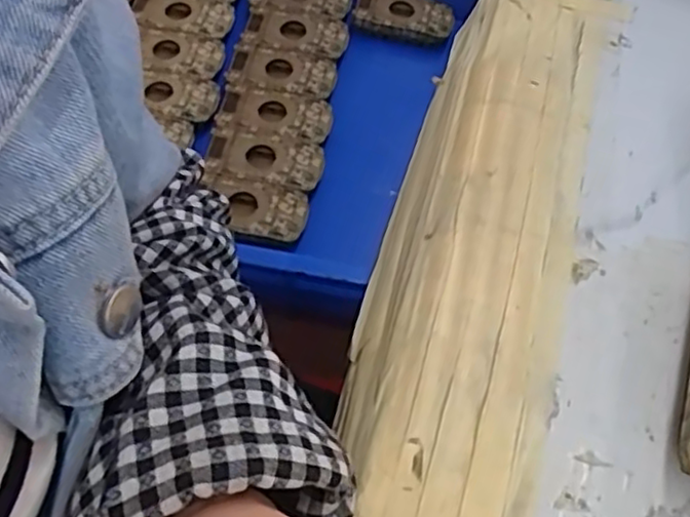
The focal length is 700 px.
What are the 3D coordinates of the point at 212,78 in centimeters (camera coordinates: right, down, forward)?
(-12.2, -16.6, 63.7)

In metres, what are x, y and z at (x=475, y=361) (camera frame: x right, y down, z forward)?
(0.049, 0.038, 0.267)

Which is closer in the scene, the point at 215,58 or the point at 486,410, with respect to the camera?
the point at 486,410

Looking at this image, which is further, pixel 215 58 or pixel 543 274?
pixel 215 58

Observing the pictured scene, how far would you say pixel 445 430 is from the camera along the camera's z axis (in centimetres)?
25.6

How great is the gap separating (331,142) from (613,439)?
403 mm

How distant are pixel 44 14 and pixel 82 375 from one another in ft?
0.338

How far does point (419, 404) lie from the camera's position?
10.26 inches

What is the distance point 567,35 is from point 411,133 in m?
0.274

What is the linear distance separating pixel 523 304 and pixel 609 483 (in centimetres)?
7.1

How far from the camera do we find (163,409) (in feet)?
0.704

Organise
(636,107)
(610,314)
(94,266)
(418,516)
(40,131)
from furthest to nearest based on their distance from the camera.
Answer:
(636,107) → (610,314) → (418,516) → (94,266) → (40,131)

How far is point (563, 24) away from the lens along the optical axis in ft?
1.230

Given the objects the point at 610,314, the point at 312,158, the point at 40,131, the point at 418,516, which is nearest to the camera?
the point at 40,131

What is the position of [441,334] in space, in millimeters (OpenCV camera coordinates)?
(37, 29, 272)

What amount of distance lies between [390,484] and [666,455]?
102 millimetres

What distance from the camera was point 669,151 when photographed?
13.03 inches

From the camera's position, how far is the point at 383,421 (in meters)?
0.261

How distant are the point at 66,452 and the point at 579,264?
0.208 m

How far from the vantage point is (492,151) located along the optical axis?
318mm

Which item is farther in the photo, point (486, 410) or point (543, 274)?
point (543, 274)

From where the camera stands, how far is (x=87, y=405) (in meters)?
0.218

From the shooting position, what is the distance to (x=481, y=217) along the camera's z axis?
300 mm
